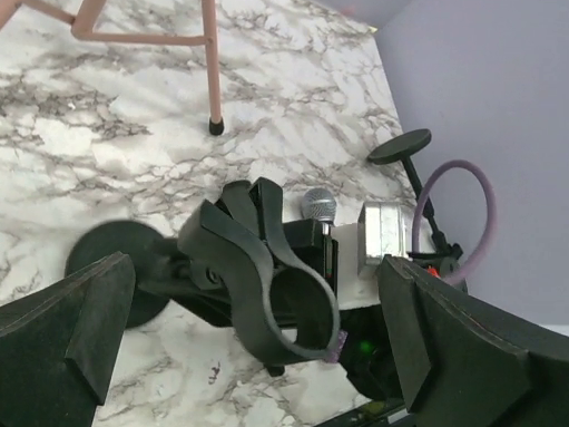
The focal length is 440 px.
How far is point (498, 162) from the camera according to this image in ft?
2.598

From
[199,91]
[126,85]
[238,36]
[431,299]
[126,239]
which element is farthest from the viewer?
[238,36]

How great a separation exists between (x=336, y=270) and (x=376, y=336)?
0.116 m

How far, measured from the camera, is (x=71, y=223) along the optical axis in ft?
1.408

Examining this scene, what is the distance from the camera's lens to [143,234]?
0.458 metres

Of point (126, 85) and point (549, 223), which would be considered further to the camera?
point (549, 223)

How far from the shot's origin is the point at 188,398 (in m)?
0.449

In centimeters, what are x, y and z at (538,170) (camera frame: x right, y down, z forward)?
(43.0, -7.3, 74.2)

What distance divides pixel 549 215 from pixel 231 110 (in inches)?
21.66

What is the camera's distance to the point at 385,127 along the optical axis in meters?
0.863

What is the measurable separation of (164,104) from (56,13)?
6.20 inches

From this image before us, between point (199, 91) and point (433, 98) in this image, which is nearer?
point (199, 91)

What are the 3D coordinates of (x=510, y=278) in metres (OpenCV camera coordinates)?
(0.399, 0.114, 0.774)

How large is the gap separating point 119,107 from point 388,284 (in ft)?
1.469

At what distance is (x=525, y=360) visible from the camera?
68mm

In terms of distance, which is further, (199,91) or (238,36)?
(238,36)

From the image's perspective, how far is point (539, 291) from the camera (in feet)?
2.426

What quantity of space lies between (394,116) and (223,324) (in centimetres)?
68.2

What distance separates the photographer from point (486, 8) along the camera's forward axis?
31.91 inches

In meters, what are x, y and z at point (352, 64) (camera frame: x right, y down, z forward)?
(0.134, -0.295, 0.863)

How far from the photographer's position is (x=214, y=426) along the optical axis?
17.99 inches

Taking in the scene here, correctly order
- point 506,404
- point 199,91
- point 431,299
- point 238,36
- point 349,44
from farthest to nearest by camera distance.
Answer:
point 349,44, point 238,36, point 199,91, point 431,299, point 506,404

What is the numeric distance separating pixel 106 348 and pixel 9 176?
0.356 meters
